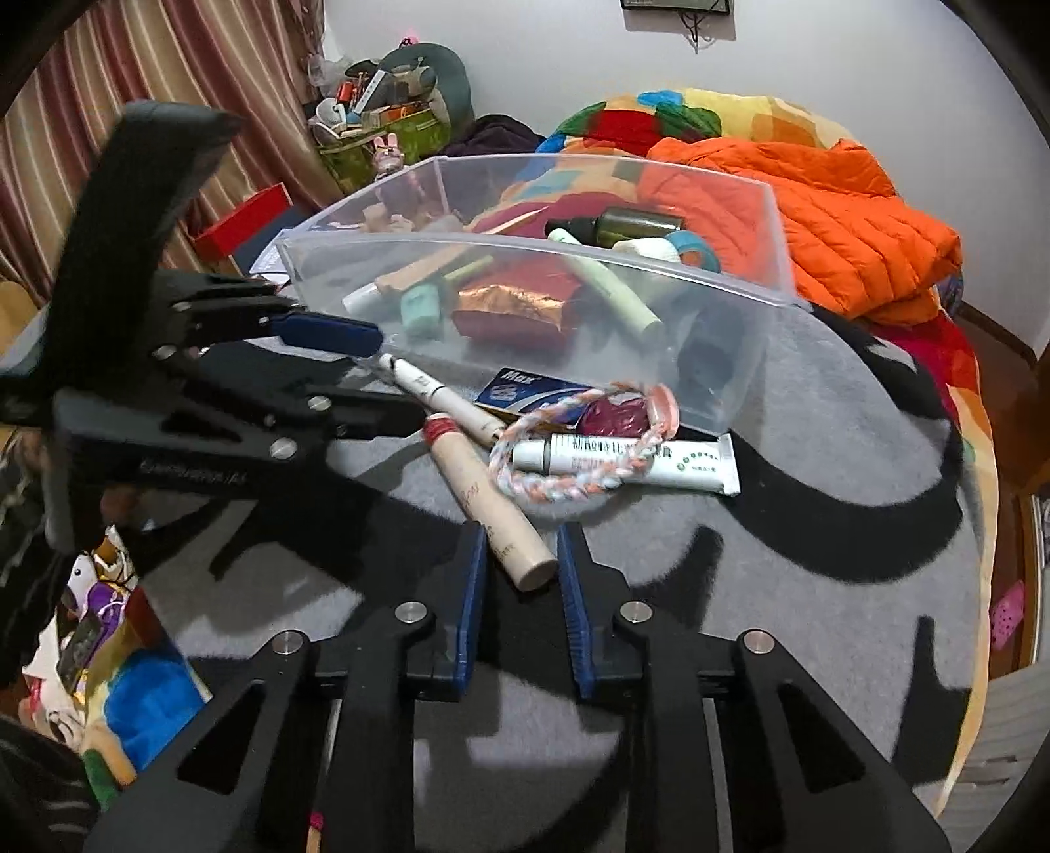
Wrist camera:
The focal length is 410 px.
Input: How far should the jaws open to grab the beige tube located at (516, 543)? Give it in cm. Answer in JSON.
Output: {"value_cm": 1.3}
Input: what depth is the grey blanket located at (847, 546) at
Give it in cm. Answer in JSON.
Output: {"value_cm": 11.5}
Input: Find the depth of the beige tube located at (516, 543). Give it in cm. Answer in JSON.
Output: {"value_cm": 11.9}
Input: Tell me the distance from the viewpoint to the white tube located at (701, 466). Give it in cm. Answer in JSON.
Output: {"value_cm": 13.7}
